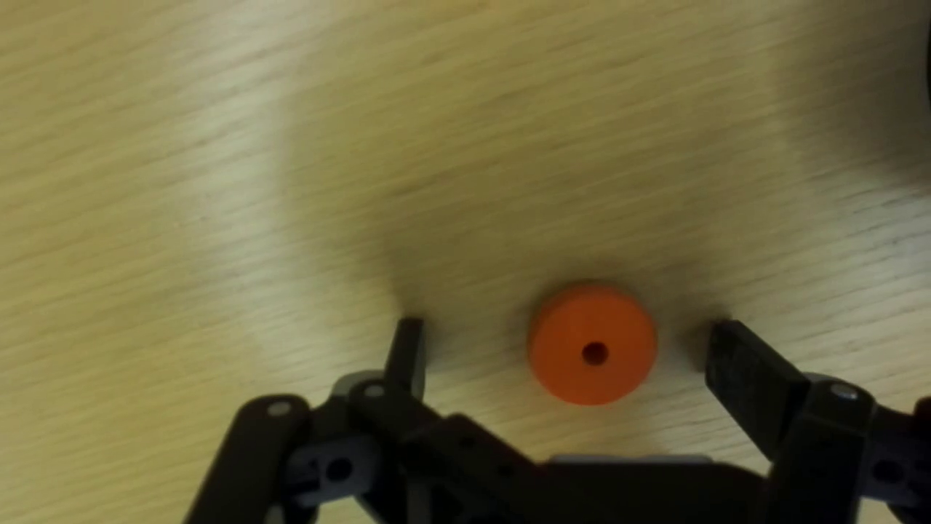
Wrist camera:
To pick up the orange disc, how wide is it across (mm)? 36 millimeters
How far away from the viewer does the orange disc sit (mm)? 148 millimeters
